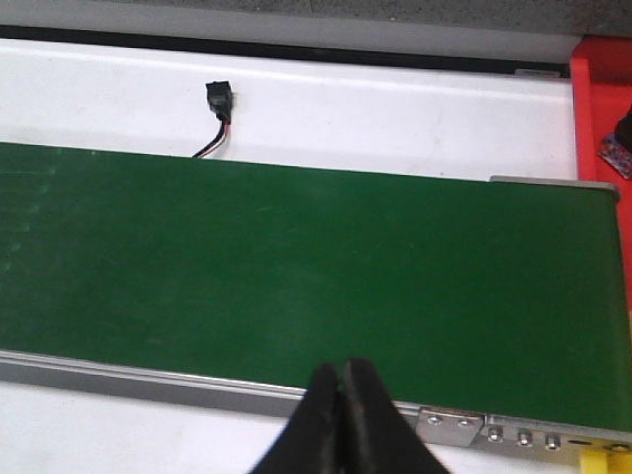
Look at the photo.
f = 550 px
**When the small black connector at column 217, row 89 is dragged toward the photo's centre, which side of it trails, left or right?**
left

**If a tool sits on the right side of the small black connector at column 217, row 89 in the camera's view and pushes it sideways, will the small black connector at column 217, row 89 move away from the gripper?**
yes

